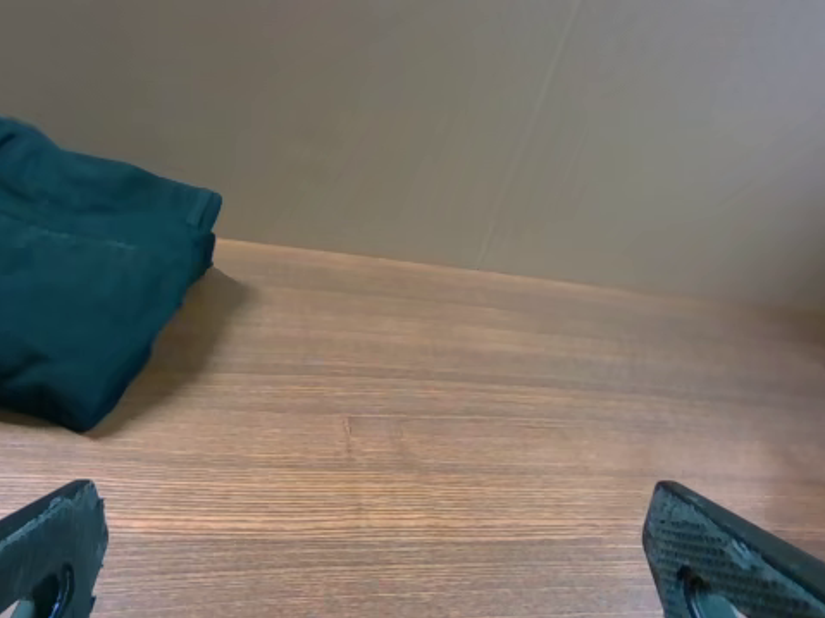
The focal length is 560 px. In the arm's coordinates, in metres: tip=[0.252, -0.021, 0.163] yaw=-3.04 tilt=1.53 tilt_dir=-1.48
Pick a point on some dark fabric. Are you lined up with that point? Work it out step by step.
Dark fabric: pixel (21, 250)
Where the gripper would land if lowered straight down: below the image
Offset right in the image ~ -0.212 m
Offset up in the image ~ 0.263 m
Image right, in the arm's axes = (cos(yaw), sin(yaw)) = (cos(-3.04), sin(-3.04)) = (-0.995, -0.101)
Image up, in the arm's axes = (-sin(yaw), cos(yaw)) = (0.101, -0.995)
Move = offset right * image right + offset up * image up = -0.212 * (-0.995, -0.101) + 0.263 * (0.101, -0.995) = (0.238, -0.240) m
Target = tip + move = (0.252, -0.021) + (0.238, -0.240) = (0.490, -0.261) m
Distance to move = sqrt(0.238**2 + (-0.240)**2) = 0.338 m
Lined up (within 0.02 m)? 0.338 >= 0.02, so no
